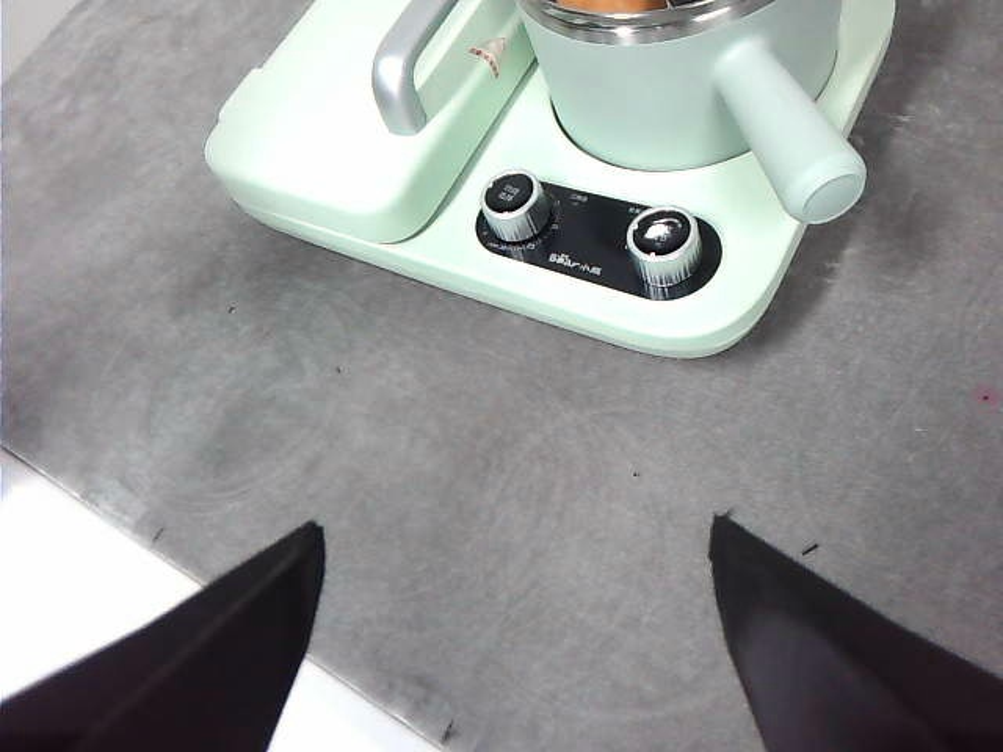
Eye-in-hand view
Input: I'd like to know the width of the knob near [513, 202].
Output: 3.2 cm
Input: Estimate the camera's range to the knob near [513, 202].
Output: 35.9 cm
